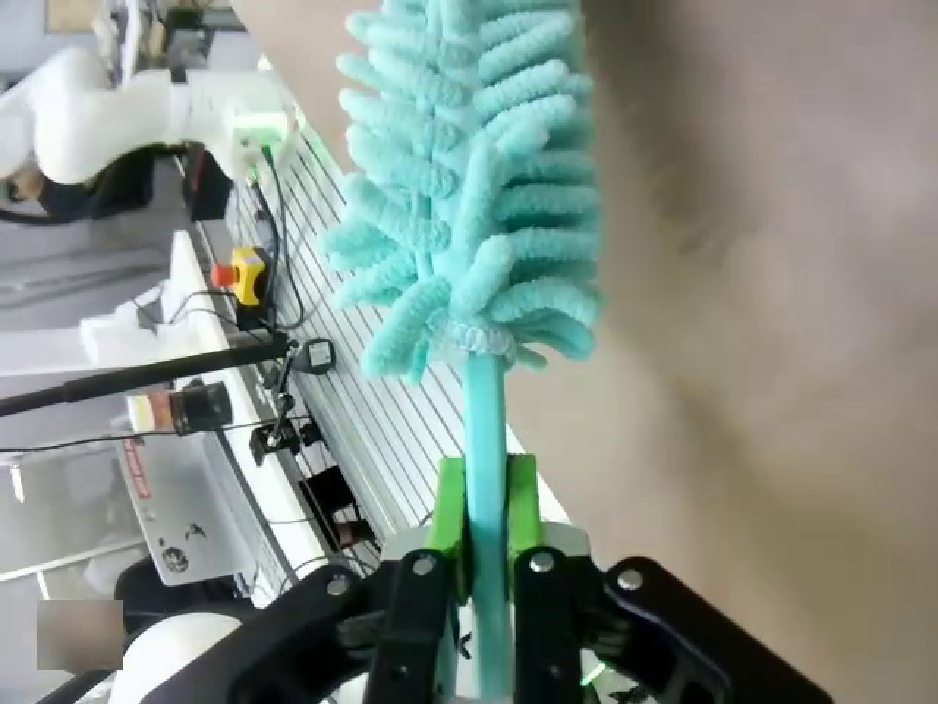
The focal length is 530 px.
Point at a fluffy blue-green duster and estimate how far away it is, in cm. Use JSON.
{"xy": [466, 233], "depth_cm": 11.2}
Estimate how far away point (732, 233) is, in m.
0.196
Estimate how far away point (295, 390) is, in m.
0.871
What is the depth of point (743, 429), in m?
0.207
